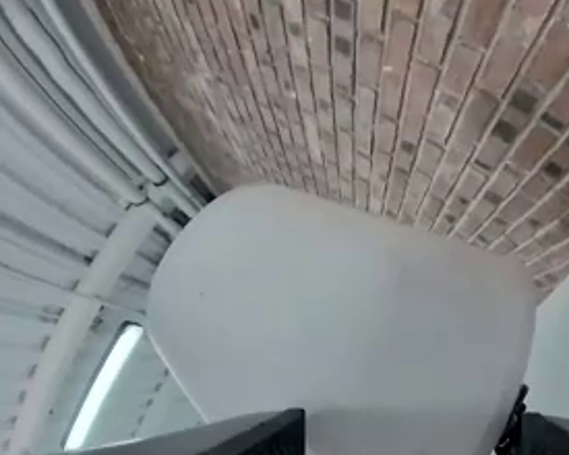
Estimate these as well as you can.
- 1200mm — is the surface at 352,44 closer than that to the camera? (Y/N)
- Y
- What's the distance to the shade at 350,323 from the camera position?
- approx. 100mm
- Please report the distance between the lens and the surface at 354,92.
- approx. 674mm
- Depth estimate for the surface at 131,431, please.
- approx. 3898mm
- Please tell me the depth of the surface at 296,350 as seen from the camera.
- approx. 105mm
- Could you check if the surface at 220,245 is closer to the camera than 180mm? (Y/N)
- Y
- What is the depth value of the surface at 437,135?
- approx. 593mm
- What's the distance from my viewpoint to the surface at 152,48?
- approx. 1205mm
